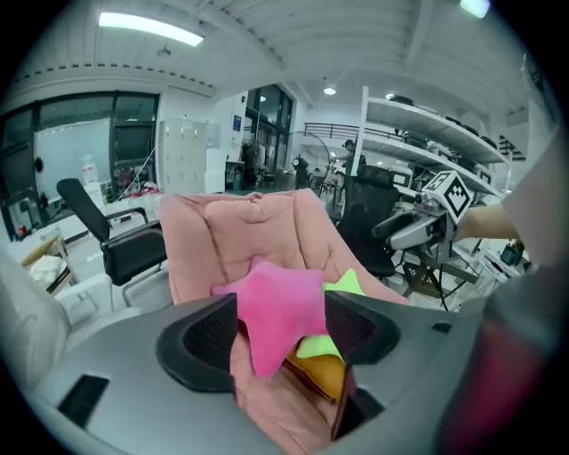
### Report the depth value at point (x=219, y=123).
It's 103.0 in away.

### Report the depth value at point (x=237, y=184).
It's 135.2 in away.

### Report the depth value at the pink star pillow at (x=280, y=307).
It's 10.3 in away.

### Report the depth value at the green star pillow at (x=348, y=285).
It's 17.2 in away.

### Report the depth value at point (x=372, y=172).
It's 40.5 in away.

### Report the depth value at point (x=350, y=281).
It's 17.9 in away.

